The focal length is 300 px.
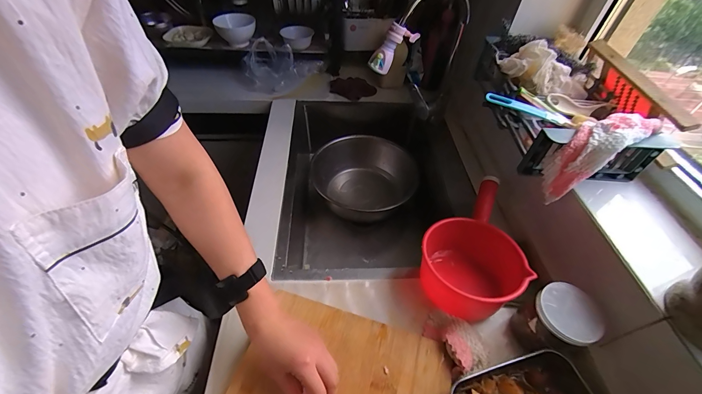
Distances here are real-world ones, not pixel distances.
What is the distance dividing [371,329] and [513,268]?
27.9 cm

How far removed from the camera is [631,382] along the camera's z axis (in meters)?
0.429

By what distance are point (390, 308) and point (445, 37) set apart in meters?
0.765

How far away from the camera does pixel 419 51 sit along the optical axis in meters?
0.957

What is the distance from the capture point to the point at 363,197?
958 mm

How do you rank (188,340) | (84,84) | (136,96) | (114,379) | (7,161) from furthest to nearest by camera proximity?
(188,340) > (114,379) > (136,96) > (84,84) > (7,161)

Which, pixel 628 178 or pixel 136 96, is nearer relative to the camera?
pixel 136 96

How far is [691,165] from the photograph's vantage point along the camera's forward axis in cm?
47.9

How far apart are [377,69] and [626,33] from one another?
56.5 centimetres

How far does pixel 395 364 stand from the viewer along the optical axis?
446 mm

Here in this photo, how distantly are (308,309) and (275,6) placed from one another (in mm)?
993

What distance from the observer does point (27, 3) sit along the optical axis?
5.99 inches

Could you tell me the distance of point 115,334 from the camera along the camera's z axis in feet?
0.823

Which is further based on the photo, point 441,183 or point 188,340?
point 441,183

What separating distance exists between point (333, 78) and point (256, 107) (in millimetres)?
292

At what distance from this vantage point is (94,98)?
0.193 meters

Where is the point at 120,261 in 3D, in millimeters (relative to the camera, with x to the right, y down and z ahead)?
(-176, 50, 232)

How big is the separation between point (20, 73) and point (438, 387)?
1.728ft

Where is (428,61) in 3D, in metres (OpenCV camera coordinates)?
(0.243, -0.427, 0.952)

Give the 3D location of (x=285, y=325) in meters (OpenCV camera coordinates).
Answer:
(-0.084, 0.165, 0.388)

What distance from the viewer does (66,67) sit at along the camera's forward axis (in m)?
0.173

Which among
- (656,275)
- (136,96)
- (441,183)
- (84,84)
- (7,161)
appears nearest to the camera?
(7,161)

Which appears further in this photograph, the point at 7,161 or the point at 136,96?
the point at 136,96
